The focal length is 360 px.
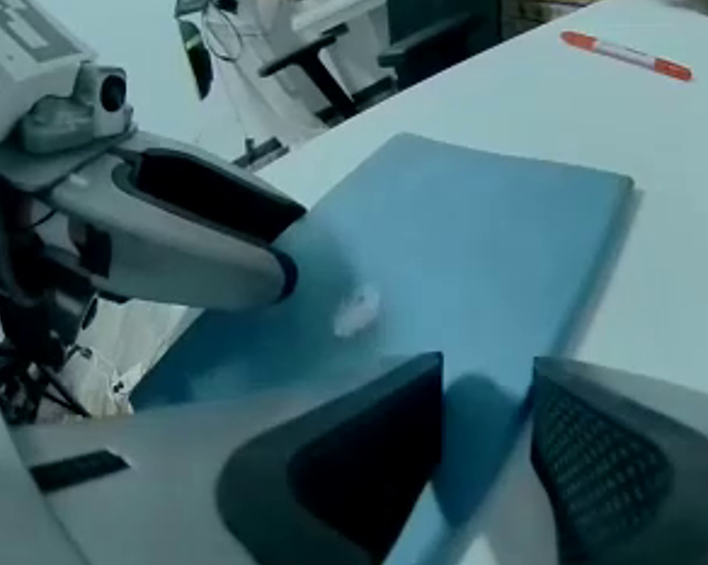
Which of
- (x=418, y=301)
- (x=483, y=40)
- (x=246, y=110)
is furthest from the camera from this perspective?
(x=246, y=110)

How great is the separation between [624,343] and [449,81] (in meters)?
0.276

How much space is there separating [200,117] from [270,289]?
2.651 m

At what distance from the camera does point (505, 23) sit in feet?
2.766

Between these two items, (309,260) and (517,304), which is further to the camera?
(309,260)

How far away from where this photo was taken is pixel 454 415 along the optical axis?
0.405 ft

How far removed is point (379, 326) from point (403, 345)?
14 mm

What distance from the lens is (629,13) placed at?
21.9 centimetres

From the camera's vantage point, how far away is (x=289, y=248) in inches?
8.12

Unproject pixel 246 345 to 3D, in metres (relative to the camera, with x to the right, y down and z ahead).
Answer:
(-0.050, 0.029, 0.183)

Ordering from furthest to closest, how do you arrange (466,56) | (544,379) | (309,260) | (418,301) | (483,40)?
(483,40) → (466,56) → (309,260) → (418,301) → (544,379)

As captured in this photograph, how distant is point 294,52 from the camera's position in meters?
0.909

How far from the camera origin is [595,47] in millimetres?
202

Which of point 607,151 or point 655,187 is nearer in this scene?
point 655,187

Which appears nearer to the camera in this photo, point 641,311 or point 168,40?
point 641,311

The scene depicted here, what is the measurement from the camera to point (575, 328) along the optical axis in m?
0.114

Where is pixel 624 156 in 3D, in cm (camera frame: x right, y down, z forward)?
(12.9, -5.7, 13.8)

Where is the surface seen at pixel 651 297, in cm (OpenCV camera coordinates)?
(9.9, 1.1, 10.1)

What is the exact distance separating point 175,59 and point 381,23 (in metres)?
1.331

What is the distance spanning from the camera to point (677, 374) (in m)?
0.084

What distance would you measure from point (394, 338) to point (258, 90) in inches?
79.69

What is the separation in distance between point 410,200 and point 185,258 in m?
0.100

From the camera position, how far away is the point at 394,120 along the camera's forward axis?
0.285 meters
